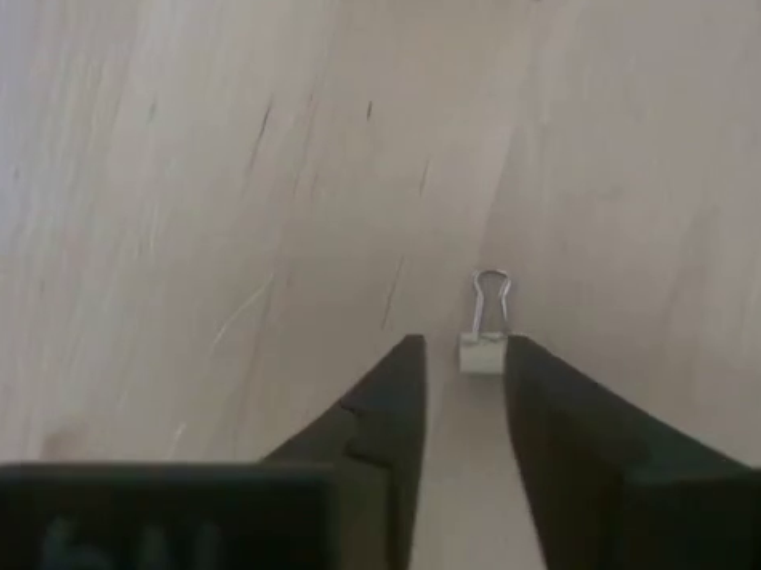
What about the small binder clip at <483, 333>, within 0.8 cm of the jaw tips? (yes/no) no
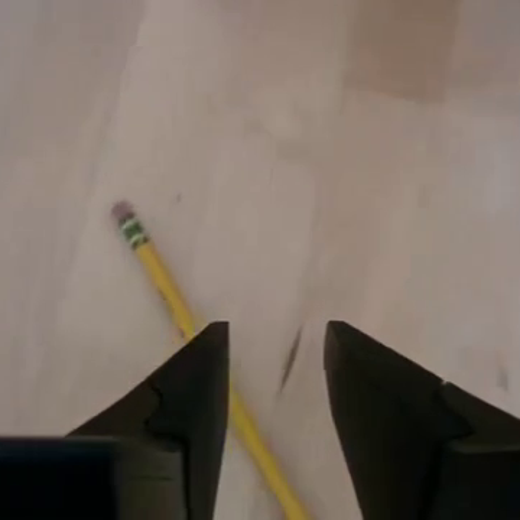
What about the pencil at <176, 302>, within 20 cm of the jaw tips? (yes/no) yes
